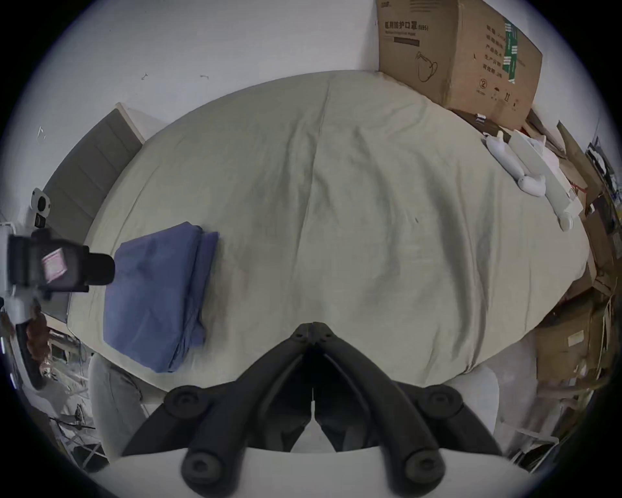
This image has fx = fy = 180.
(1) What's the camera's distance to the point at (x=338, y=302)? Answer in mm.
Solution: 168 mm
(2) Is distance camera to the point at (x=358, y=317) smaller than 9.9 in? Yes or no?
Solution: yes
